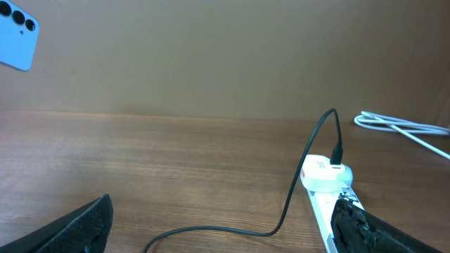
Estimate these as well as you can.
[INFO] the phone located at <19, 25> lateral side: left
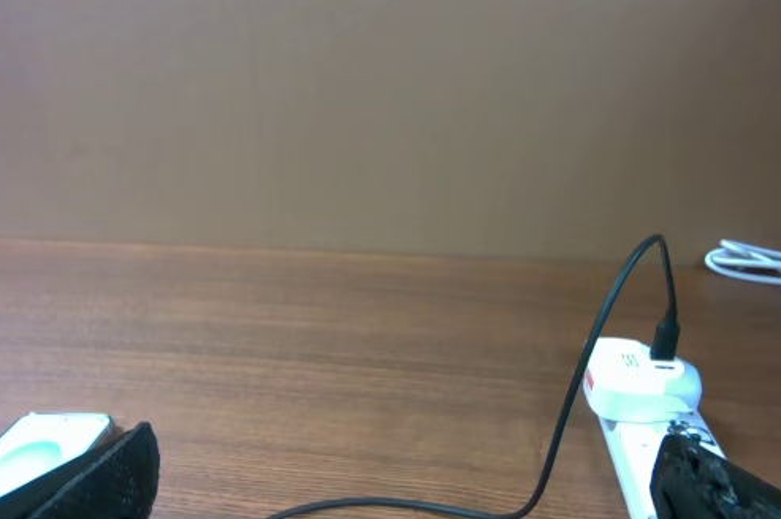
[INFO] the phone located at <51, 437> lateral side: left
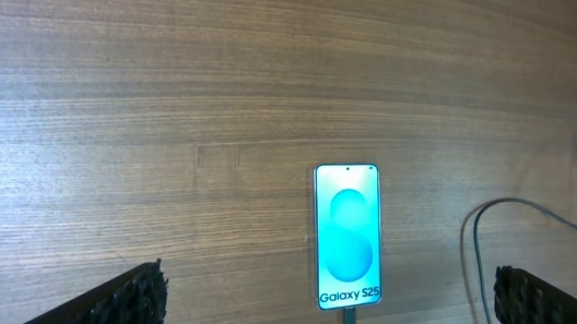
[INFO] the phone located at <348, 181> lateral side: right
